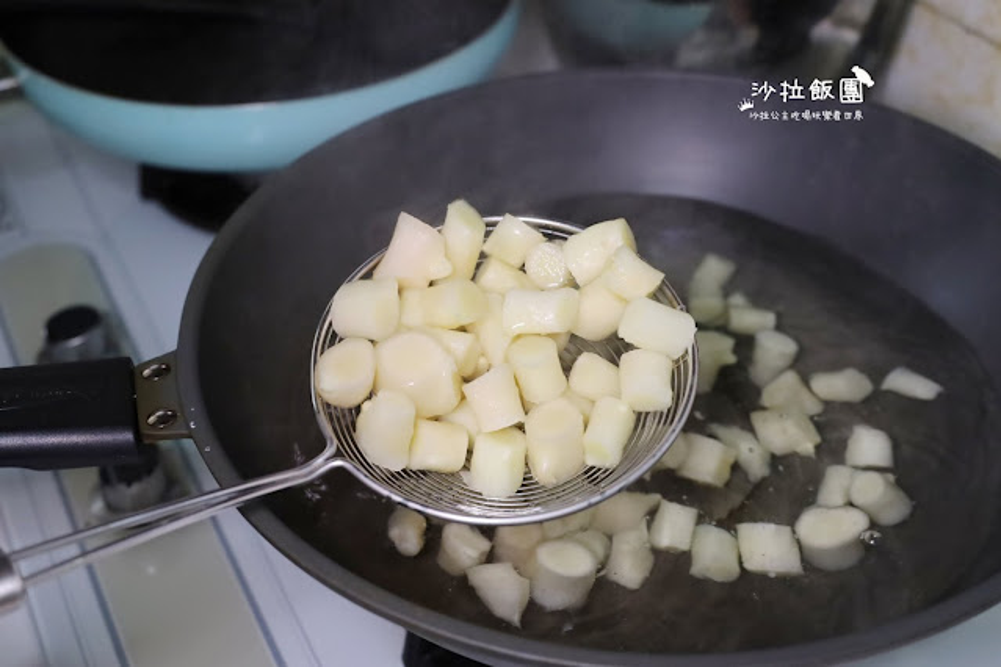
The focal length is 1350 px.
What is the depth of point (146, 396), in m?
0.45
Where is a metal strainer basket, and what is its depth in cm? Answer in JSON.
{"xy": [531, 493], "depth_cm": 50.2}
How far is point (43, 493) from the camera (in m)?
0.52
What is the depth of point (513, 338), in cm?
51.3
